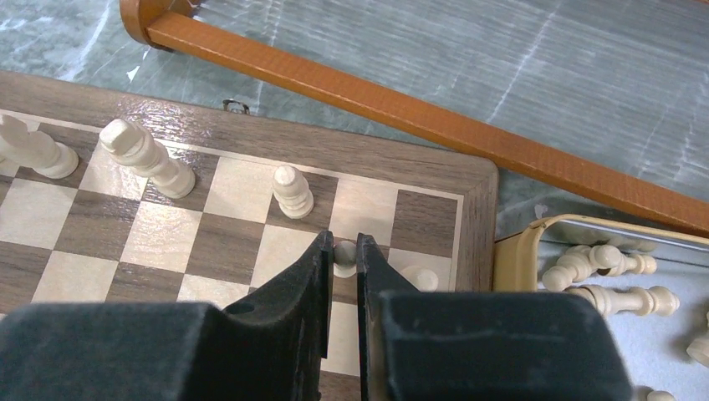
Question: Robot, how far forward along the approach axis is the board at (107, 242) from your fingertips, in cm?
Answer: around 1.0 centimeters

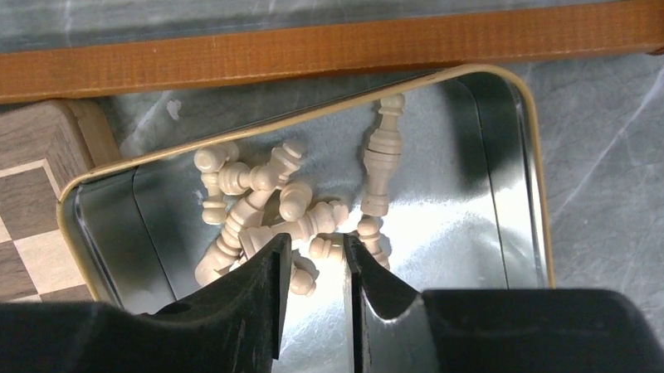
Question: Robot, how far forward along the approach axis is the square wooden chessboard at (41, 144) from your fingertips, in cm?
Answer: around 4.1 centimeters

